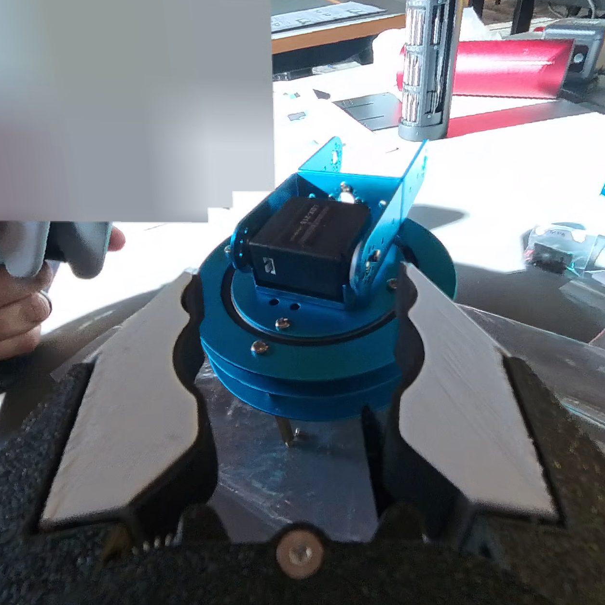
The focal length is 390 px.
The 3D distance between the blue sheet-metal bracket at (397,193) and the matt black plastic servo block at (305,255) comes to 5.6 cm.
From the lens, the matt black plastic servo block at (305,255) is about 14.9 cm away.
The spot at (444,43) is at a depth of 38.0 cm.
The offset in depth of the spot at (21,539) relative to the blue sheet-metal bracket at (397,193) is -11.6 cm.
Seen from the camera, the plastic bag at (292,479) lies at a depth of 18.6 cm.
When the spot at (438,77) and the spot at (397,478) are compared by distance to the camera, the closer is the spot at (397,478).
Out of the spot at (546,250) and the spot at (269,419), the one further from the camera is the spot at (546,250).
